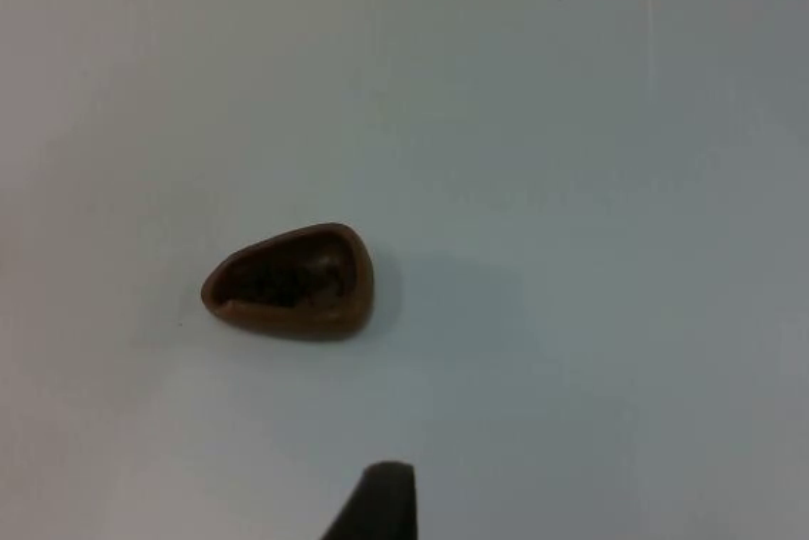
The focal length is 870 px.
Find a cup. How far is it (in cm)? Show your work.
Pixel: (292, 284)
Endpoints: (205, 282), (373, 282)
Span in pixels = 373 - 205 = 168 px
True span ≈ 9.3 cm
Distance from the camera = focal length * true span / span in pixels = 870 * 9.3 / 168 = 48.2 cm
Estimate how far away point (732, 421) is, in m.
0.45
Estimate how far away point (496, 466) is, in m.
0.43
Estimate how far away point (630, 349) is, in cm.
48.0
